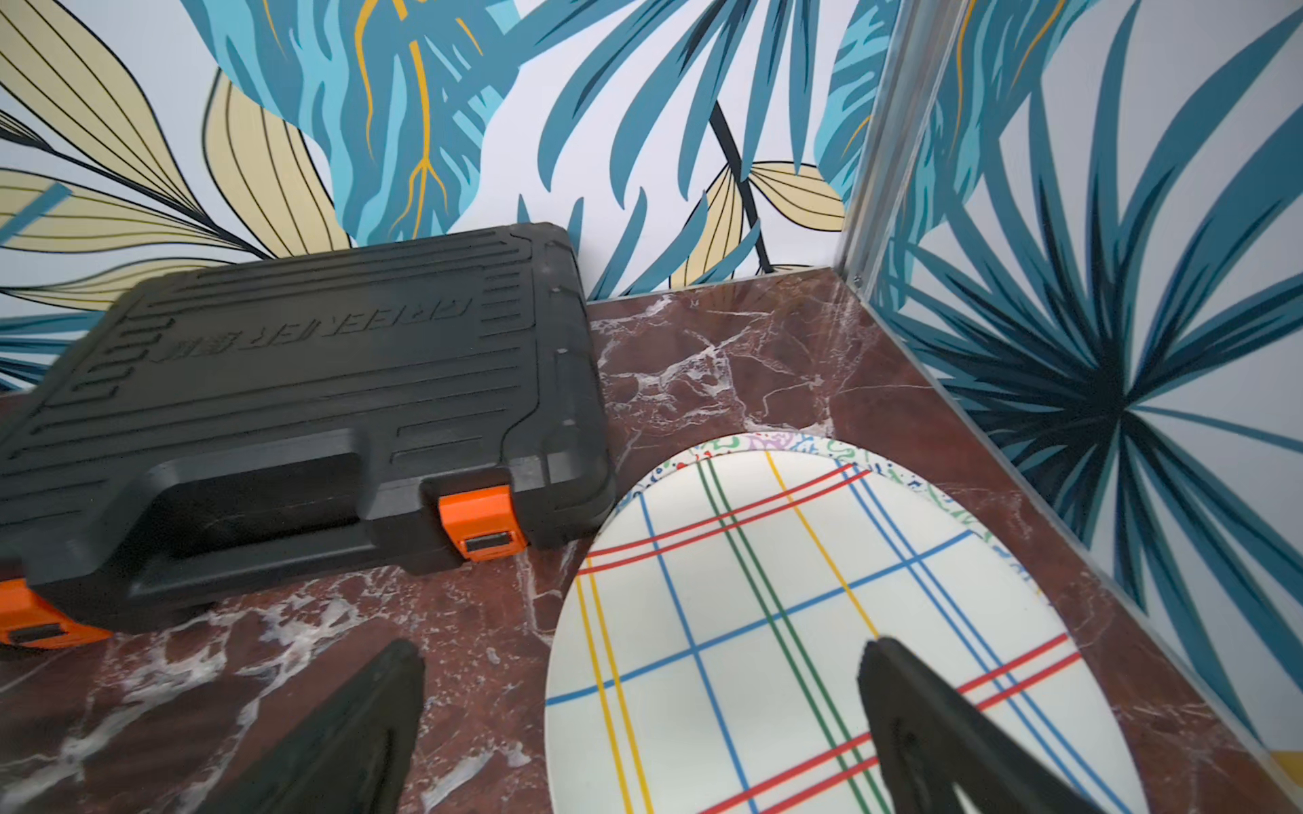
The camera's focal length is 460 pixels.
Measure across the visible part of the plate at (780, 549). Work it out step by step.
Physical span ≈ 25.6 cm
Edge pixels: (558, 624), (1061, 621)
Span in the image = √((1061 − 558)² + (624 − 621)²) = 503 px
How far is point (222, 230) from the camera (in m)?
0.39
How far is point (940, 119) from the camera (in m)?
0.39
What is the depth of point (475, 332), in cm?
31.1
